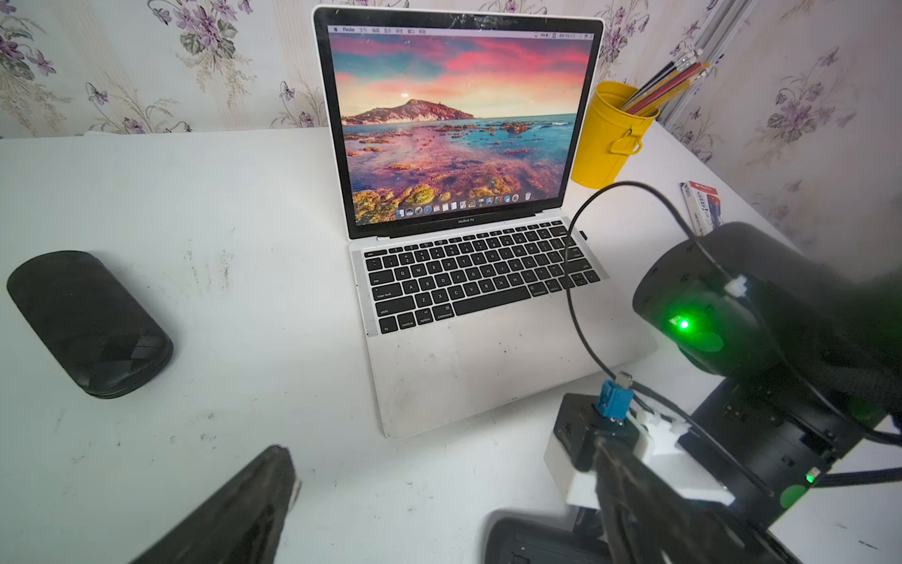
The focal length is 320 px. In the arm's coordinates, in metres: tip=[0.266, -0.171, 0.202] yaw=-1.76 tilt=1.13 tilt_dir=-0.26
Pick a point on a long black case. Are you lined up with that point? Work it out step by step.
Long black case: at (87, 322)
Going straight down, the gripper lands at: (410, 505)
Offset right in the image: about -0.270 m
Offset up in the image: about 0.111 m
Image right, in the arm's axes = (cos(yaw), sin(yaw)) = (cos(-1.76), sin(-1.76)) = (-0.188, -0.982)
Image up, in the arm's axes = (-sin(yaw), cos(yaw)) = (0.982, -0.188)
Move = offset right * image right + offset up * image up = -0.270 * (-0.188, -0.982) + 0.111 * (0.982, -0.188) = (0.160, 0.244) m
New position = tip + move = (0.266, -0.171) + (0.160, 0.244) = (0.426, 0.073) m
Length of the move = sqrt(0.160^2 + 0.244^2) = 0.292 m
Lined up (within 0.02 m)? 0.292 >= 0.02, so no
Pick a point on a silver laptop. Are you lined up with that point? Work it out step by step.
Silver laptop: at (487, 352)
Going straight down, the gripper lands at: (410, 505)
Offset right in the image: about 0.070 m
Offset up in the image: about 0.120 m
Image right, in the arm's axes = (cos(yaw), sin(yaw)) = (cos(-1.76), sin(-1.76)) = (-0.188, -0.982)
Image up, in the arm's axes = (-sin(yaw), cos(yaw)) = (0.982, -0.188)
Move = offset right * image right + offset up * image up = 0.070 * (-0.188, -0.982) + 0.120 * (0.982, -0.188) = (0.105, -0.091) m
New position = tip + move = (0.266, -0.171) + (0.105, -0.091) = (0.371, -0.262) m
Length of the move = sqrt(0.105^2 + (-0.091)^2) = 0.139 m
Lined up (within 0.02 m)? 0.139 >= 0.02, so no
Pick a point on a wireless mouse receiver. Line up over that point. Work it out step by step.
Wireless mouse receiver: at (583, 235)
Going straight down, the gripper lands at: (410, 505)
Offset right in the image: about 0.218 m
Offset up in the image: about 0.289 m
Image right, in the arm's axes = (cos(yaw), sin(yaw)) = (cos(-1.76), sin(-1.76)) = (-0.188, -0.982)
Image up, in the arm's axes = (-sin(yaw), cos(yaw)) = (0.982, -0.188)
Move = offset right * image right + offset up * image up = 0.218 * (-0.188, -0.982) + 0.289 * (0.982, -0.188) = (0.243, -0.268) m
New position = tip + move = (0.266, -0.171) + (0.243, -0.268) = (0.509, -0.439) m
Length of the move = sqrt(0.243^2 + (-0.268)^2) = 0.362 m
Already lined up (within 0.02 m)? 0.362 >= 0.02, so no
